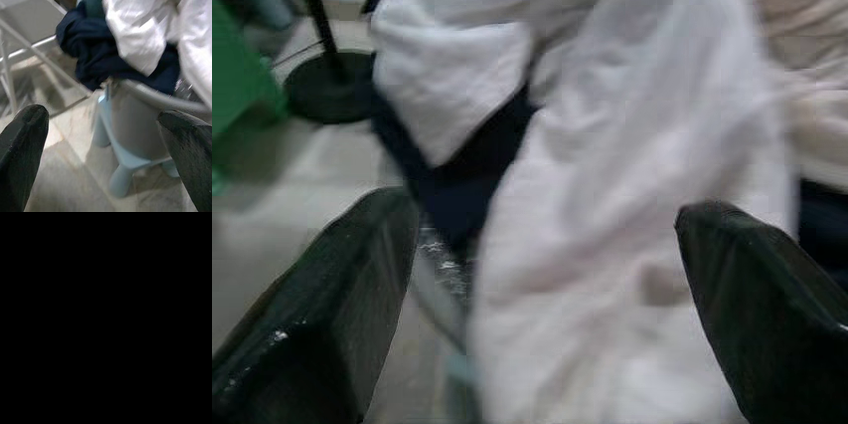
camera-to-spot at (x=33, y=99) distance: 106.0 centimeters
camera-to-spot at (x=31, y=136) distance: 7.1 centimeters
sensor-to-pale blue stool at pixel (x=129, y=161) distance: 57.6 centimeters
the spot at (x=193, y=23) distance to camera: 29.1 centimeters
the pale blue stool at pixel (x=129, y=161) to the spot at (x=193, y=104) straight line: 34.5 centimeters
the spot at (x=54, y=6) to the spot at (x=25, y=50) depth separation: 21.3 centimeters
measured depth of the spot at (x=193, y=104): 28.8 centimeters
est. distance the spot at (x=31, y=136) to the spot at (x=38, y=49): 71.6 centimeters
